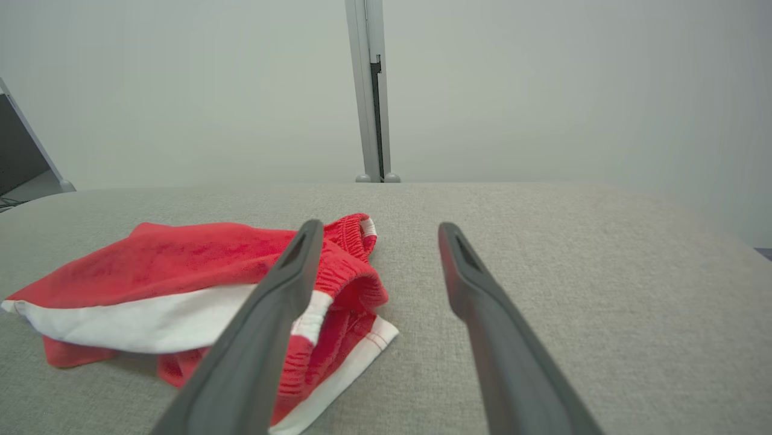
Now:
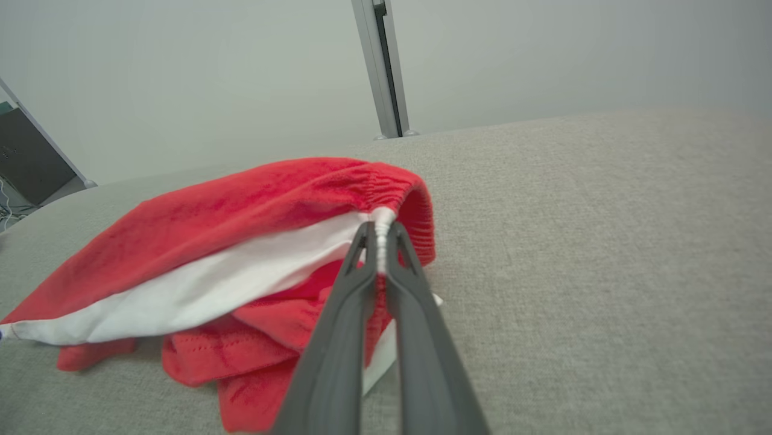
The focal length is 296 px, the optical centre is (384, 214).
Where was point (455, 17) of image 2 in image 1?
[440, 84]
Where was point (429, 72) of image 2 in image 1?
[413, 125]
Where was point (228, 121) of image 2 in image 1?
[221, 144]
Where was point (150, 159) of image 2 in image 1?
[135, 169]
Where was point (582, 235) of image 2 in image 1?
[517, 288]
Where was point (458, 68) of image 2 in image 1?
[439, 126]
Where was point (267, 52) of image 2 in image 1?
[269, 88]
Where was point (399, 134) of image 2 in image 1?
[381, 175]
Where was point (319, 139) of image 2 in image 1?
[306, 171]
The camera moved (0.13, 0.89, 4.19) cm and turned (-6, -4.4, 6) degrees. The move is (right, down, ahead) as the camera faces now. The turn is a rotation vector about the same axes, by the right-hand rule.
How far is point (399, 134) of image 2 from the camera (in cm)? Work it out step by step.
Match in image 1: (381, 175)
Lens distortion: small
With the camera's turn undone = (381, 175) rotated by (6, 4.4, -6) degrees = (398, 142)
Parallax in y = 142 - 134 = 8 px, too small to triangulate
Depth ≈ 66.7 cm
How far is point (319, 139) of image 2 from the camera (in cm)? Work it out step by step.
Match in image 1: (306, 171)
Lens distortion: small
With the camera's turn undone = (306, 171) rotated by (6, 4.4, -6) degrees = (323, 147)
Parallax in y = 147 - 139 = 8 px, too small to triangulate
Depth ≈ 68.3 cm
